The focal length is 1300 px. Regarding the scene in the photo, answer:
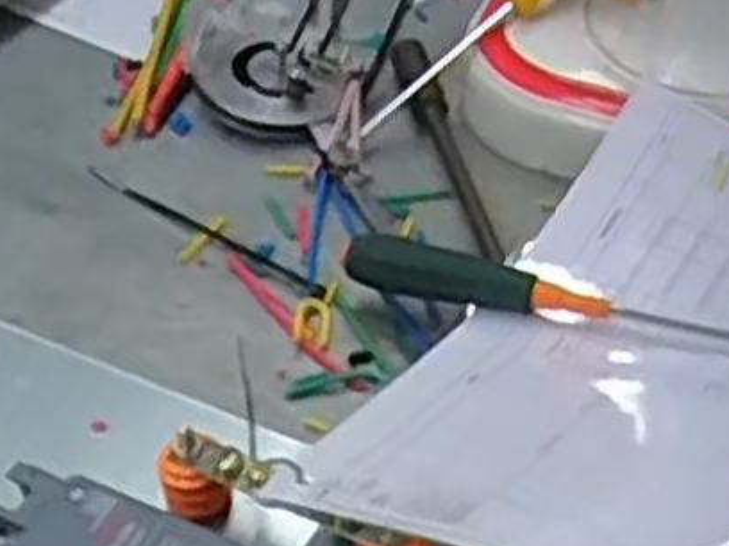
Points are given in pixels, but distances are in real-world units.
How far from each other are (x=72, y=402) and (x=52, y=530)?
0.13 metres

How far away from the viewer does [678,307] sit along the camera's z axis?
0.56 metres

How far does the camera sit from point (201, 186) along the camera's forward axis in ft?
2.13

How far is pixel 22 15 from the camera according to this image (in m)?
0.77

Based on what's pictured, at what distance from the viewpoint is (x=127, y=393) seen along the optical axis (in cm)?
54.7

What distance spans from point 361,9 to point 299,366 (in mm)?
250

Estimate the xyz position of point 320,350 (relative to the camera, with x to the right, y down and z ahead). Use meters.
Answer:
(-0.018, 0.033, 0.571)

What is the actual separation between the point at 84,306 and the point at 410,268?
0.498 feet

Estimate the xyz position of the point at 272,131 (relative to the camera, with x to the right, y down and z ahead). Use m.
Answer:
(-0.046, -0.073, 0.667)

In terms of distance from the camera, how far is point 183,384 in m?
0.55

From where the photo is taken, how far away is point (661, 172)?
595 mm

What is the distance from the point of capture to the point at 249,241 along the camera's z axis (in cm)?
62.5

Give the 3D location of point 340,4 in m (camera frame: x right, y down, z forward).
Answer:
(-0.013, -0.150, 0.720)

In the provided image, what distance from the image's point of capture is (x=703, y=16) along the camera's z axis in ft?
2.00

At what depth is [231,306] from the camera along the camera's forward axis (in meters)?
0.59

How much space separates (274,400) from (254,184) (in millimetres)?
140

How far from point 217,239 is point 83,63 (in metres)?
0.17
